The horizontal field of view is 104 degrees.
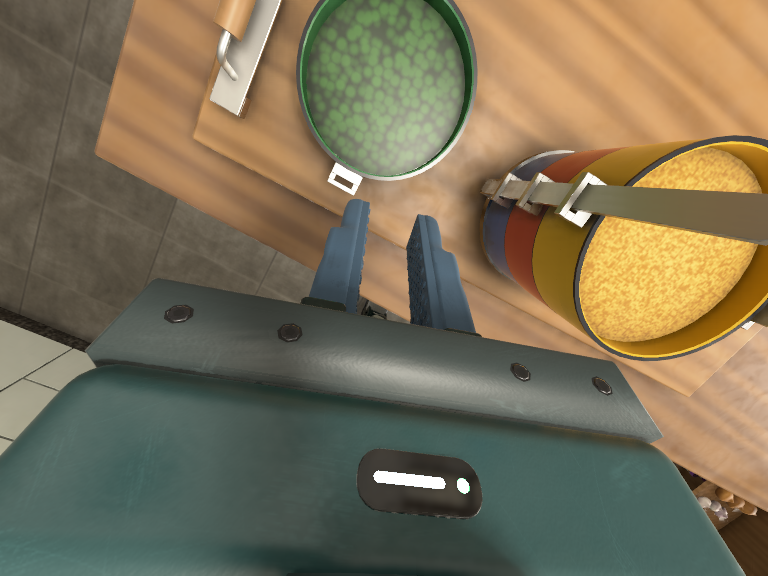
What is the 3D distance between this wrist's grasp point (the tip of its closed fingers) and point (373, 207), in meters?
0.15

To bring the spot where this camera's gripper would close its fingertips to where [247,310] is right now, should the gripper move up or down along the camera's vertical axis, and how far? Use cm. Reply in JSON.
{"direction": "down", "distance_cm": 3.6}

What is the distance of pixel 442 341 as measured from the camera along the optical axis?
0.223 feet

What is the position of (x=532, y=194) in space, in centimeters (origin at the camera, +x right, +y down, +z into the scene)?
(10.0, -6.3, 20.2)

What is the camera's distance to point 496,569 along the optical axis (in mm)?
39

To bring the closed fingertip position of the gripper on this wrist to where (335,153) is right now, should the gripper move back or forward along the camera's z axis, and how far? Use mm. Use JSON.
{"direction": "forward", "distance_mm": 94}

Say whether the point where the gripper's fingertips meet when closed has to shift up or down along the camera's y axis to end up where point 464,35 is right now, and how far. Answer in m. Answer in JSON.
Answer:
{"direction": "up", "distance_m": 0.143}

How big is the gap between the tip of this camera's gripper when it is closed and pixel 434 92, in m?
0.15

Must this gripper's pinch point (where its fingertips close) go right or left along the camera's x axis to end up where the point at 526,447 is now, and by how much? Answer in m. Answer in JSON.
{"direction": "right", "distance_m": 0.022}

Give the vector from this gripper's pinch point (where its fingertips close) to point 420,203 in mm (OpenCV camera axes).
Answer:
(33, -52, 145)

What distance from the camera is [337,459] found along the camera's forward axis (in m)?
0.04

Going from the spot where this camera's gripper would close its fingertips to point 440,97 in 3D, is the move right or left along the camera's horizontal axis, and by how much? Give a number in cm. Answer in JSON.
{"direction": "right", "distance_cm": 4.1}

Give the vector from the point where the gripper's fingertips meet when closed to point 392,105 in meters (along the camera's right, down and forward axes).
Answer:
(0.004, -0.110, 0.082)

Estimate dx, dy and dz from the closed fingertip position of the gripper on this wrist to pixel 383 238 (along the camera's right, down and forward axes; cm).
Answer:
(-0.3, -1.9, 15.7)

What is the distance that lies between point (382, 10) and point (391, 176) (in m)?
0.11

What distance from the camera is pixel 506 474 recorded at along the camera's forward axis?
4.9 cm

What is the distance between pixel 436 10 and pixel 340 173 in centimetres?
13.1

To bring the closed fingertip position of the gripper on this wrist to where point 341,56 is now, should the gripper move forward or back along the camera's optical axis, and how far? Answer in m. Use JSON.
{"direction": "forward", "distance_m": 0.070}

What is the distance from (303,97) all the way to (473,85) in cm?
12.2

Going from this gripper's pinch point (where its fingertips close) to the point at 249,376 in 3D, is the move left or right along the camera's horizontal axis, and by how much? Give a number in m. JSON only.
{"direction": "left", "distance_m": 0.026}
